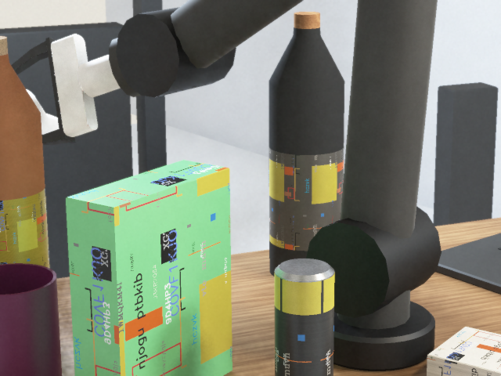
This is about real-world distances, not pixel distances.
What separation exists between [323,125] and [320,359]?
375 mm

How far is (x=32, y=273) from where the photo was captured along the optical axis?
3.705ft

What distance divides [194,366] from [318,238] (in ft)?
0.57

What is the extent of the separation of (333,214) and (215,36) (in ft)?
0.85

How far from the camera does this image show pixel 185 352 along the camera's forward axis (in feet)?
3.53

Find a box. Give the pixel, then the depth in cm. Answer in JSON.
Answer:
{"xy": [153, 273], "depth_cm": 102.0}

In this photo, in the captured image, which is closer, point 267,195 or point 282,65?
point 282,65

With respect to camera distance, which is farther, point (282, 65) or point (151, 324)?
point (282, 65)

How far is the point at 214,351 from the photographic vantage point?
1114 millimetres

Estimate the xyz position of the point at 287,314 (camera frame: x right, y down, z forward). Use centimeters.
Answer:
(3.2, 11.0, 102.3)

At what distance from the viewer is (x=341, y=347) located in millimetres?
1141

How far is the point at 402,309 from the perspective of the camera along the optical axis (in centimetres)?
115.9

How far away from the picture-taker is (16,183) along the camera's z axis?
3.839ft

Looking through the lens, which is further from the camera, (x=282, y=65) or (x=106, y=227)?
(x=282, y=65)

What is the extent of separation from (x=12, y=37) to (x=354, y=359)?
6.165ft

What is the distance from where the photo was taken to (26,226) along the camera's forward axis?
3.895 feet

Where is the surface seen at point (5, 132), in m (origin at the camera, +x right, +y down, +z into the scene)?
(-0.241, -0.054, 1.153)

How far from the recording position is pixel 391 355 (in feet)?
3.71
